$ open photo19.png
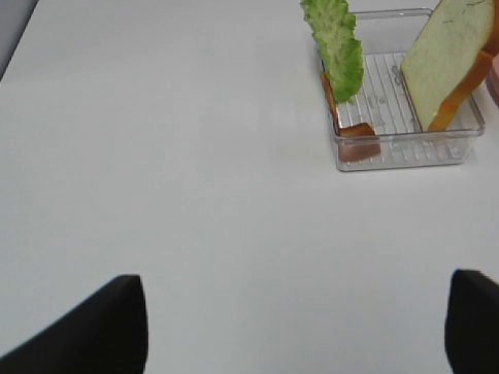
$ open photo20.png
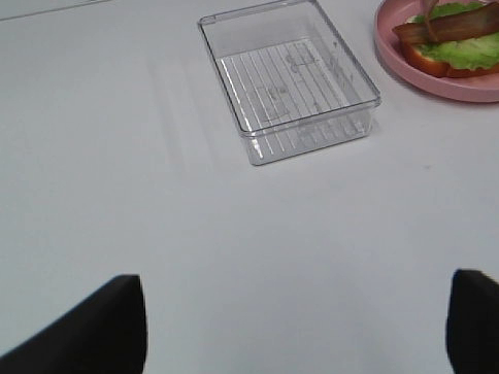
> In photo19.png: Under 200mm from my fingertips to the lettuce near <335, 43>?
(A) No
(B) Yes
A
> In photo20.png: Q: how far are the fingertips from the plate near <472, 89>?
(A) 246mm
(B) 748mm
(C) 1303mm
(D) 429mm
D
